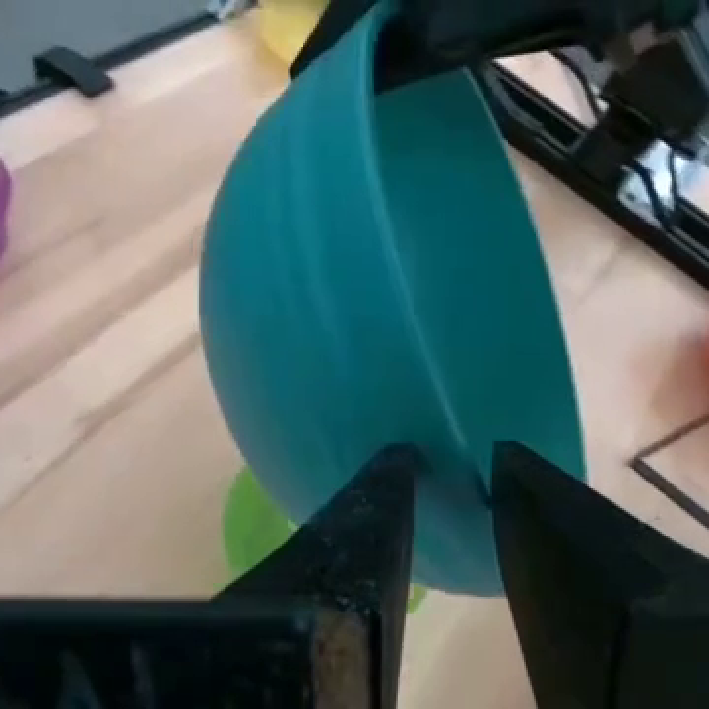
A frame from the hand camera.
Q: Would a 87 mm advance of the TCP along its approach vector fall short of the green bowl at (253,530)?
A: yes
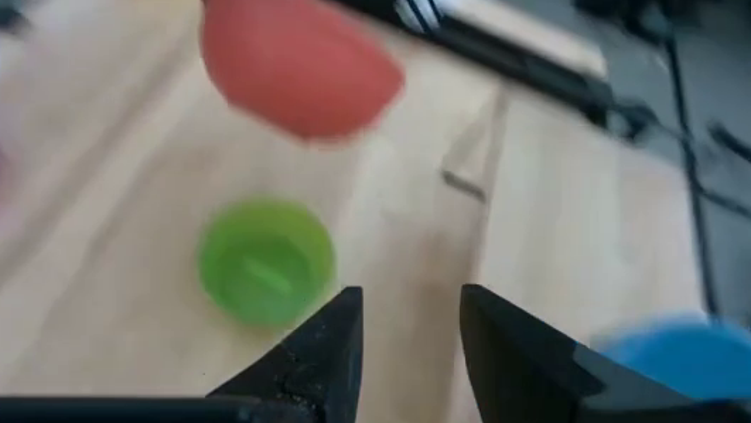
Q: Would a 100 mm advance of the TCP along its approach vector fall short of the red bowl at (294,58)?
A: yes
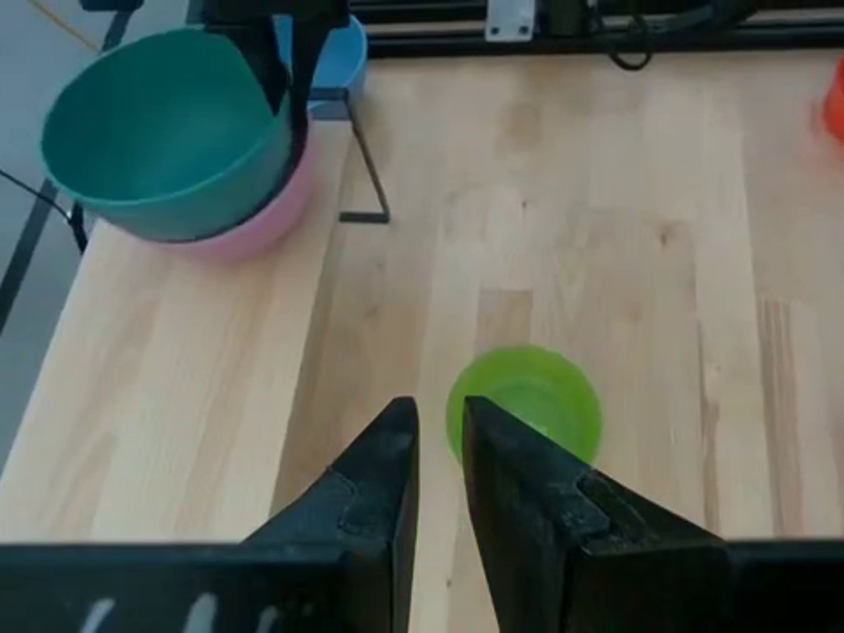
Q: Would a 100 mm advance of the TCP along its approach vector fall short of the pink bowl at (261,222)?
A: yes
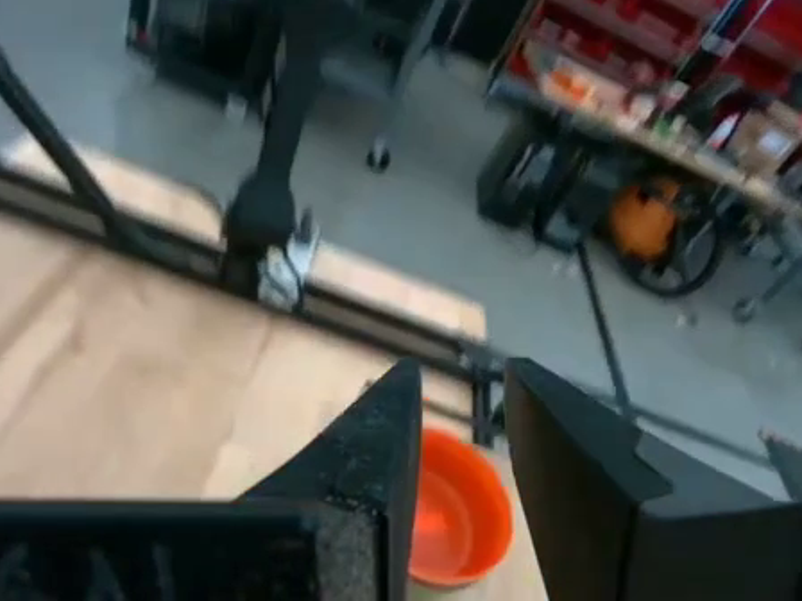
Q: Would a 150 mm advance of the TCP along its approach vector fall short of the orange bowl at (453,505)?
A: yes
